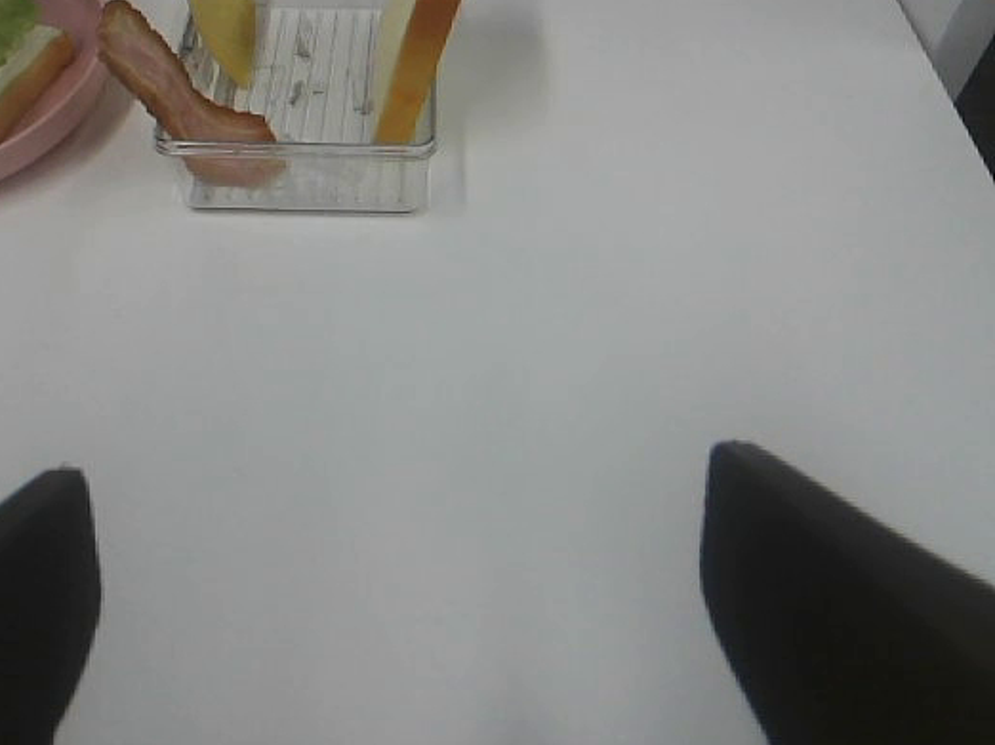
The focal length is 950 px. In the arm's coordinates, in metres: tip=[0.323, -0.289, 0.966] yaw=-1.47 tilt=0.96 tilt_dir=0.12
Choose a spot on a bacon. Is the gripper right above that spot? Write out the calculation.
Bacon: at (138, 56)
Spot straight below the gripper: below the image
Offset right in the image ≈ -0.110 m
Offset up in the image ≈ 0.282 m
Image right, in the arm's axes = (cos(yaw), sin(yaw)) = (cos(-1.47), sin(-1.47)) = (0.101, -0.995)
Image up, in the arm's axes = (-sin(yaw), cos(yaw)) = (0.995, 0.101)
Move = offset right · image right + offset up · image up = -0.110 · (0.101, -0.995) + 0.282 · (0.995, 0.101) = (0.269, 0.138) m
Target = tip + move = (0.323, -0.289) + (0.269, 0.138) = (0.592, -0.151) m
Distance to move = √(0.269² + 0.138²) = 0.302 m
Lined up (within 0.02 m)? 0.302 ≥ 0.02, so no
